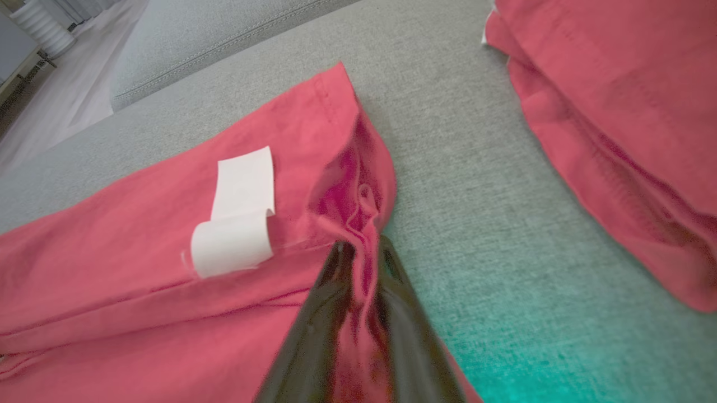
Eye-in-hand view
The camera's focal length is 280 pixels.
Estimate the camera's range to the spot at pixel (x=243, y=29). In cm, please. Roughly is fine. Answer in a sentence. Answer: The spot at pixel (x=243, y=29) lies at roughly 35 cm from the camera.
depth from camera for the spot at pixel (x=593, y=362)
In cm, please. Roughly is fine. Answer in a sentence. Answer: From where the picture was taken, the spot at pixel (x=593, y=362) is about 7 cm away.
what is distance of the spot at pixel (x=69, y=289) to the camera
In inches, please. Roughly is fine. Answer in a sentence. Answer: Seen from the camera, the spot at pixel (x=69, y=289) lies at a depth of 5 in.
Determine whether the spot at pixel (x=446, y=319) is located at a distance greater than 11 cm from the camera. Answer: no
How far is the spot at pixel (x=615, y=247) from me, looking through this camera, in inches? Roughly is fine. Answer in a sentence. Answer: The estimated depth of the spot at pixel (x=615, y=247) from the camera is 3 in.
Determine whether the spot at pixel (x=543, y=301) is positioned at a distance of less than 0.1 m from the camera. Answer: yes
